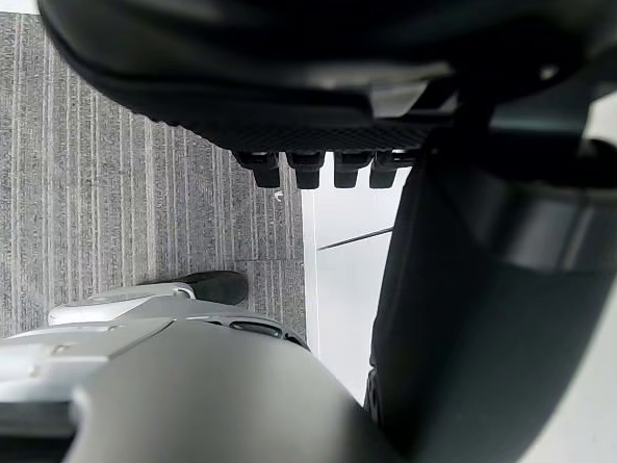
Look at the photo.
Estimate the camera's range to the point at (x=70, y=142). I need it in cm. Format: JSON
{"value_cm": 55.0}

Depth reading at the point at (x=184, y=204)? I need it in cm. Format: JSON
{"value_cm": 58.2}

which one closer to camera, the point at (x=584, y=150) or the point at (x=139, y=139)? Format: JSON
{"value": "point at (x=584, y=150)"}

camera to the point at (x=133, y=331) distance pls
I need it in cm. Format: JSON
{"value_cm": 8.3}

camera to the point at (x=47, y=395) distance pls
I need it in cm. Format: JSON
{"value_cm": 6.1}

